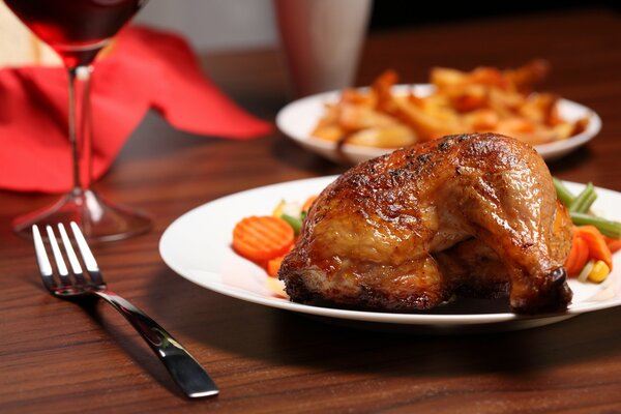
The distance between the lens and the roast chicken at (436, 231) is 74cm.
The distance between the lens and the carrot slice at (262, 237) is 82cm.
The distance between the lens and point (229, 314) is 79cm.
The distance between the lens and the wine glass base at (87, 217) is 94cm.
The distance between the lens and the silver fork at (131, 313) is 76cm.
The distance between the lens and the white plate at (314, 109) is 118cm.
